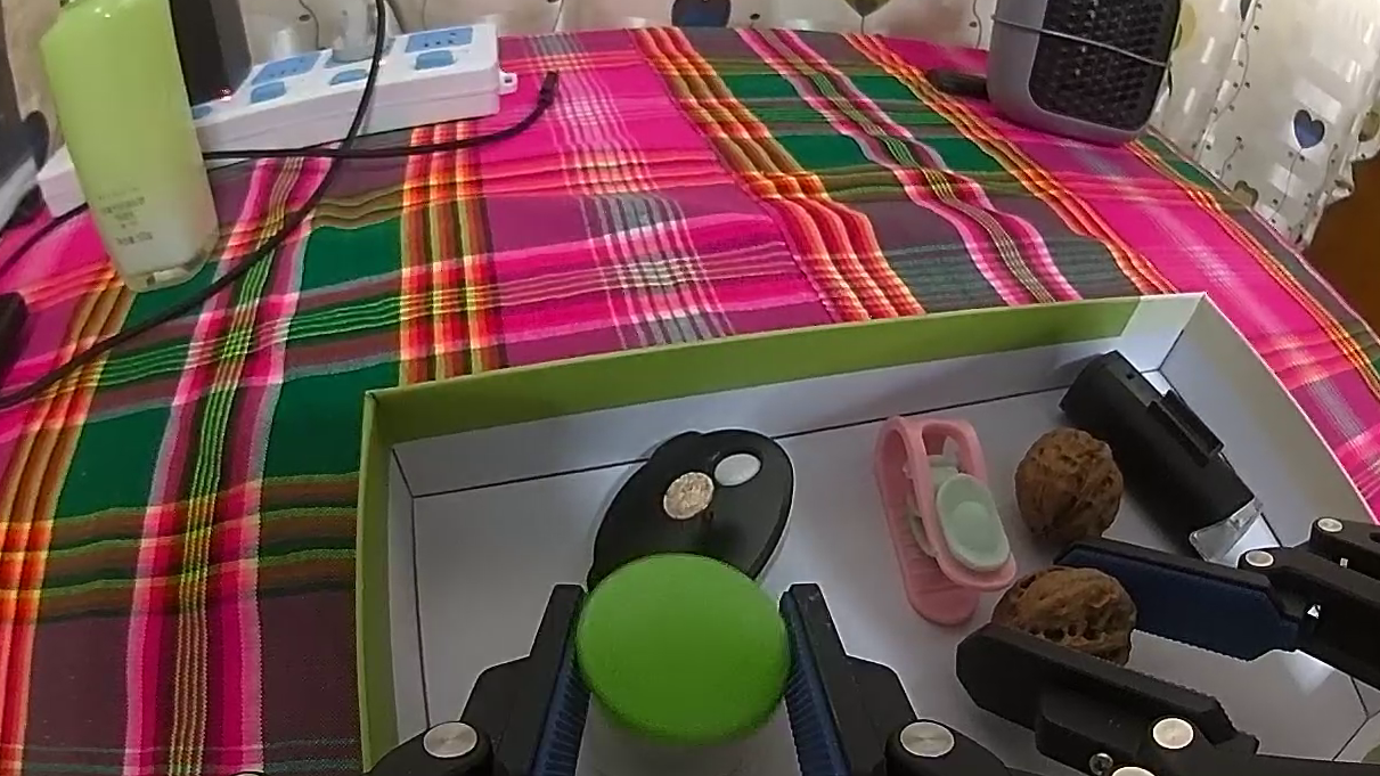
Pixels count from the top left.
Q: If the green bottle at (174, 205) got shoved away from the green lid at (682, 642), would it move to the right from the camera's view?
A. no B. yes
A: A. no
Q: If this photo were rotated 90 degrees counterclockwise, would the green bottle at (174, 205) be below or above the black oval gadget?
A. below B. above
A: A. below
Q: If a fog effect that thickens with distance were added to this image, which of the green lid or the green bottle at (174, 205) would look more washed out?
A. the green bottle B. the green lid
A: A. the green bottle
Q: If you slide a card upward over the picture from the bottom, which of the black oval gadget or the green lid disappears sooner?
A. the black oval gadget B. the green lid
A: B. the green lid
